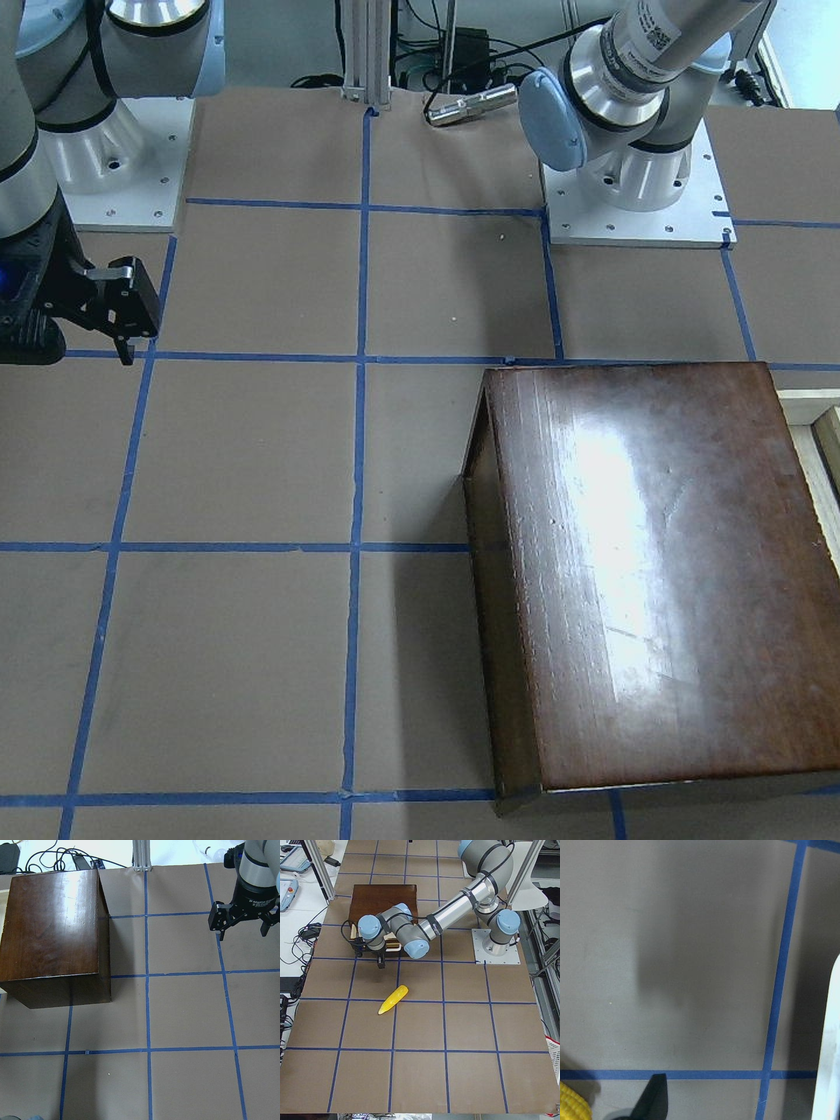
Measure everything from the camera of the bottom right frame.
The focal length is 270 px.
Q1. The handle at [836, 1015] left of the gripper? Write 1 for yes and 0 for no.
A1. 0

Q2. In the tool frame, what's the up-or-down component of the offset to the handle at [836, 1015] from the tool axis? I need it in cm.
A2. 4.4 cm up

